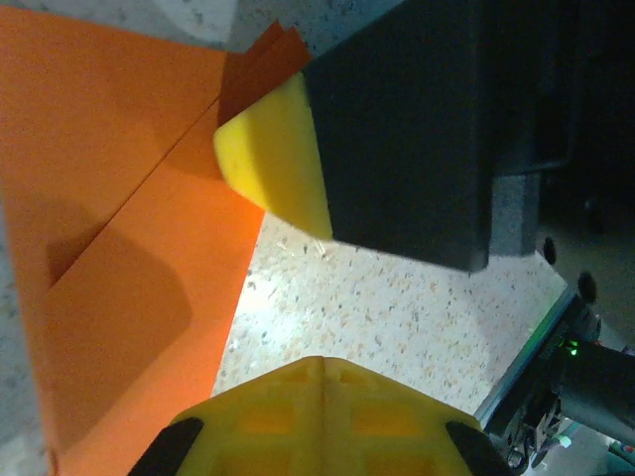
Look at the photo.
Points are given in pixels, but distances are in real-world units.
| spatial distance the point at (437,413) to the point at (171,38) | 9.9 centimetres. |
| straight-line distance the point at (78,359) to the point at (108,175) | 4.4 centimetres. |
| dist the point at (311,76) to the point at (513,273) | 22.1 centimetres. |
